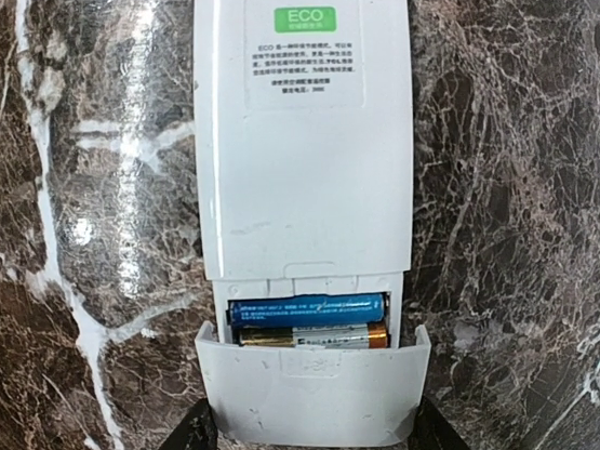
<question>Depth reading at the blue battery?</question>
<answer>about 9.8 centimetres</answer>
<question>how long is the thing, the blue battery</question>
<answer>about 4.2 centimetres</answer>
